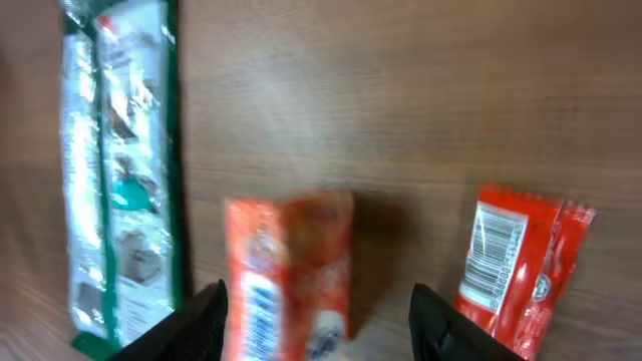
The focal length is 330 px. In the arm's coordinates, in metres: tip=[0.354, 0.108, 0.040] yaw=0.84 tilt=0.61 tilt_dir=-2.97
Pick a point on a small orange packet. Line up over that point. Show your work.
Small orange packet: at (288, 237)
Going straight down, the gripper lands at: (377, 253)
Error right in the image ≈ -0.012 m
Error up in the image ≈ 0.016 m
Image right, in the arm's axes = (cos(yaw), sin(yaw)) = (cos(0.84), sin(0.84)) = (0.667, 0.745)
Image up, in the arm's axes = (-sin(yaw), cos(yaw)) = (-0.745, 0.667)
Move = error right · image right + error up · image up = -0.012 · (0.667, 0.745) + 0.016 · (-0.745, 0.667) = (-0.020, 0.002) m
Goal = tip + move = (0.354, 0.108) + (-0.020, 0.002) = (0.334, 0.110) m
Distance to move = √((-0.020)² + 0.002²) = 0.02010 m
Already lined up (within 0.02 m)? 0.02010 ≥ 0.02, so no
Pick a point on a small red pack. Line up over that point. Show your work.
Small red pack: at (529, 229)
Going straight down, the gripper lands at: (377, 253)
Error right in the image ≈ 0.055 m
Error up in the image ≈ 0.018 m
Image right, in the arm's axes = (cos(yaw), sin(yaw)) = (cos(0.84), sin(0.84)) = (0.667, 0.745)
Image up, in the arm's axes = (-sin(yaw), cos(yaw)) = (-0.745, 0.667)
Move = error right · image right + error up · image up = 0.055 · (0.667, 0.745) + 0.018 · (-0.745, 0.667) = (0.023, 0.053) m
Goal = tip + move = (0.354, 0.108) + (0.023, 0.053) = (0.377, 0.161) m
Distance to move = √(0.023² + 0.053²) = 0.058 m
Already lined up (within 0.02 m)? 0.058 ≥ 0.02, so no
